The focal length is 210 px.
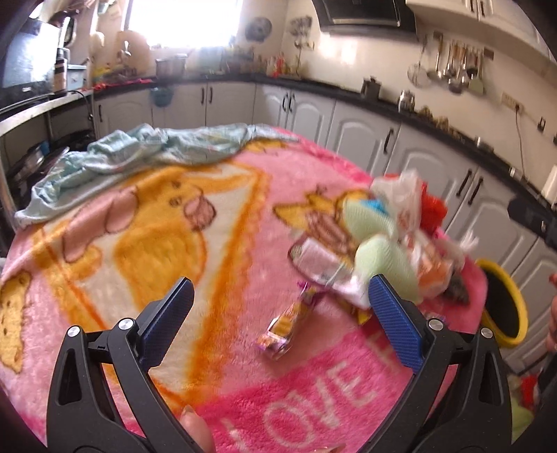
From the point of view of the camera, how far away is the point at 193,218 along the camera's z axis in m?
0.285

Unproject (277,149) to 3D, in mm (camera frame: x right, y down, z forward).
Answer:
(-1, -190, 544)

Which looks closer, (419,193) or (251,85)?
(419,193)

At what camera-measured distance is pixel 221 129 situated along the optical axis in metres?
0.560

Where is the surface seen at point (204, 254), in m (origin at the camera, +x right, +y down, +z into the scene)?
(-0.086, 0.038, 0.238)

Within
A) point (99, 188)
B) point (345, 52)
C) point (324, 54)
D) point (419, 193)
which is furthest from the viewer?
point (324, 54)

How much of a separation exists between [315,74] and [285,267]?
2.022 m

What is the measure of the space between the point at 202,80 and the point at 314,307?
1.634 meters

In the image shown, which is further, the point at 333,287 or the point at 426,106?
the point at 426,106

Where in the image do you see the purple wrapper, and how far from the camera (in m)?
[287, 323], 0.169 m

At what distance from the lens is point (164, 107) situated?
1.185 m

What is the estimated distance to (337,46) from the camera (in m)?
1.336

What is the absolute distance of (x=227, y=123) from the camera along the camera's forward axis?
1565mm

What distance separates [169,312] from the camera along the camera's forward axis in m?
0.079

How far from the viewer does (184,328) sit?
16.4 cm

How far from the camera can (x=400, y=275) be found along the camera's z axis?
6.88 inches

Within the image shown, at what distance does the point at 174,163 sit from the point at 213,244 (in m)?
0.247

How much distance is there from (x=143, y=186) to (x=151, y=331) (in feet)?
1.053
